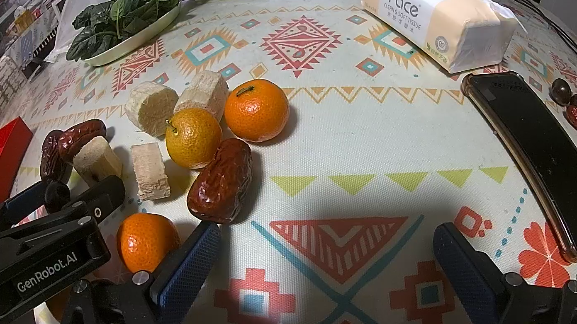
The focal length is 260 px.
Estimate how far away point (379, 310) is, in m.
0.092
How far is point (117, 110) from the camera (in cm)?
16.5
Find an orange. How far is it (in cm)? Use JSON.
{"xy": [256, 108], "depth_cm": 12.3}
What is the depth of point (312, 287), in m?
0.098
